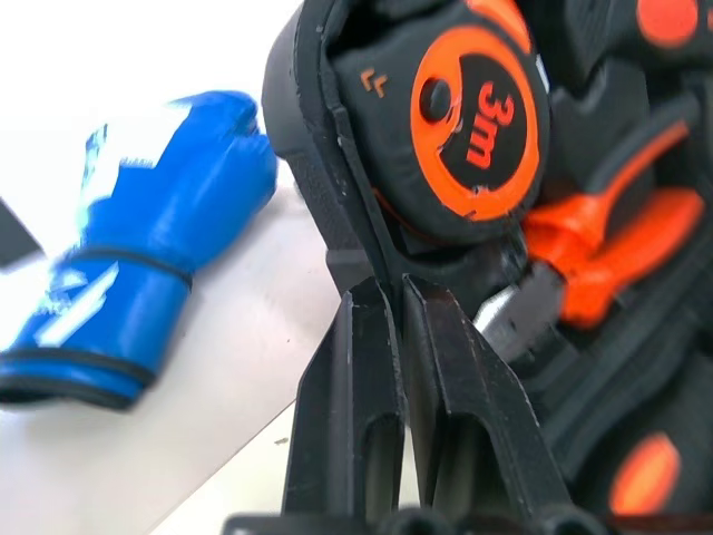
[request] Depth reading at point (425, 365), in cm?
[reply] 6.7 cm
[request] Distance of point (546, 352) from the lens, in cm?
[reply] 13.1 cm
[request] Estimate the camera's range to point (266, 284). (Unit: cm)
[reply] 23.5 cm
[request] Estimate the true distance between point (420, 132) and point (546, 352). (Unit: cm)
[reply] 8.0 cm
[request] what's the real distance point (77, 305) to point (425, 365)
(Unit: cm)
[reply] 17.4 cm
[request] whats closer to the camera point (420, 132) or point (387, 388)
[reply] point (387, 388)
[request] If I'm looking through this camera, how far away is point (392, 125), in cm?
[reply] 8.8 cm
